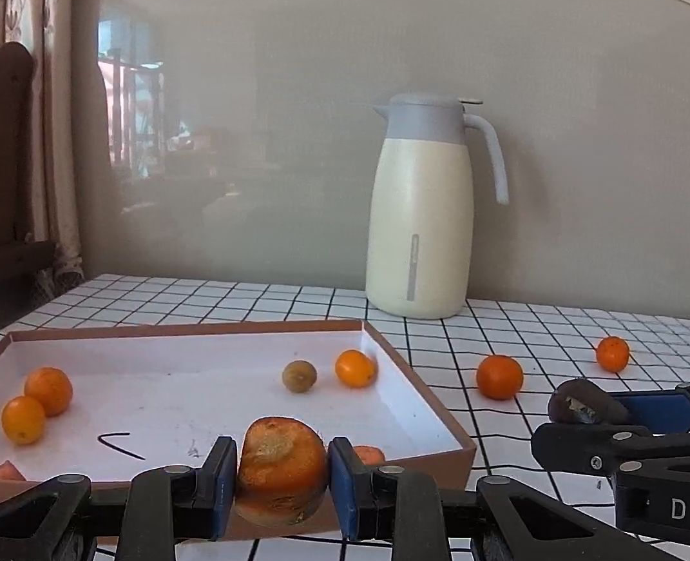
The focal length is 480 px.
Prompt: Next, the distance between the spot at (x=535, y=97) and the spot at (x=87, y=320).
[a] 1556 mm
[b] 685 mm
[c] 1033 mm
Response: b

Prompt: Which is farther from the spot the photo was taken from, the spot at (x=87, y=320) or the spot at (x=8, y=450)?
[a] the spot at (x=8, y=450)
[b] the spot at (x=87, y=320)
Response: b

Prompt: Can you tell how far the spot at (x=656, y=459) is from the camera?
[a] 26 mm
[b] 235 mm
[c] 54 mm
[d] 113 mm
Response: d

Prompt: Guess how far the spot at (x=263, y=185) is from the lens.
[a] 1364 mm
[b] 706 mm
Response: b

